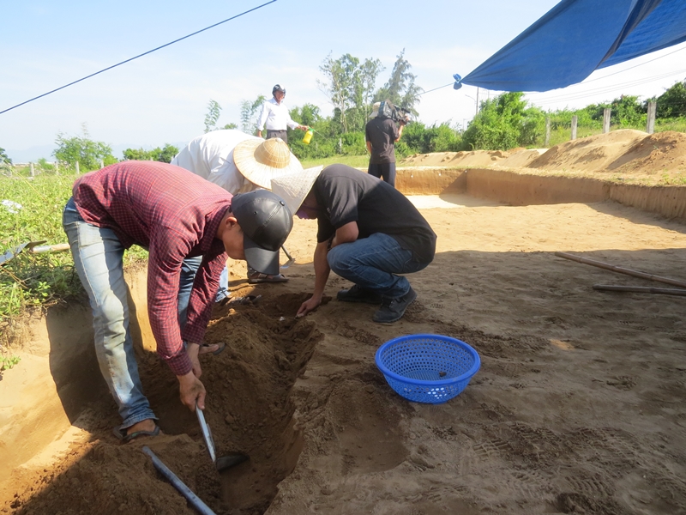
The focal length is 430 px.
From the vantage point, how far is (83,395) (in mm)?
2309

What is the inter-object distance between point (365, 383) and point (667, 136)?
8.65 meters

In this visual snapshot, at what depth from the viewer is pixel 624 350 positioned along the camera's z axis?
8.20ft

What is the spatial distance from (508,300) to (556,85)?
2.88m

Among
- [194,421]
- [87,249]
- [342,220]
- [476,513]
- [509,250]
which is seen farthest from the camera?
[509,250]

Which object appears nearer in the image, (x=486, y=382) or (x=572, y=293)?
(x=486, y=382)

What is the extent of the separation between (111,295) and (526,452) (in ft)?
6.29

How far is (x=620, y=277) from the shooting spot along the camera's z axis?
12.4 feet

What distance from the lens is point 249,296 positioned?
3637mm

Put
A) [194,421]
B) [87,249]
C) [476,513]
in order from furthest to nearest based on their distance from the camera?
[194,421] → [87,249] → [476,513]

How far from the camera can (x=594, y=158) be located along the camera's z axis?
9594 millimetres

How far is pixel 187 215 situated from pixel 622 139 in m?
11.4

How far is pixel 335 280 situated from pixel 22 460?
2.60 meters

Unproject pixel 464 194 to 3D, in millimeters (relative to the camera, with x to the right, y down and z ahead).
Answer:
(3656, -1899, 12867)

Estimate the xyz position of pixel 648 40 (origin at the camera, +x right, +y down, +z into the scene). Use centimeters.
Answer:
(296, -210, 414)

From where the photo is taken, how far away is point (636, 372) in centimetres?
224

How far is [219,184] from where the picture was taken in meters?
3.10

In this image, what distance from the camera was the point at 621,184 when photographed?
22.1ft

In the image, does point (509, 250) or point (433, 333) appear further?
point (509, 250)

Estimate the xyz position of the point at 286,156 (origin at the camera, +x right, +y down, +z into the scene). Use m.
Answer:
(-0.41, -0.74, 3.13)

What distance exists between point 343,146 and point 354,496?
31.2m

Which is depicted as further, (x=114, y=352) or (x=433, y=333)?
(x=433, y=333)

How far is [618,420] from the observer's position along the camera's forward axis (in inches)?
73.4
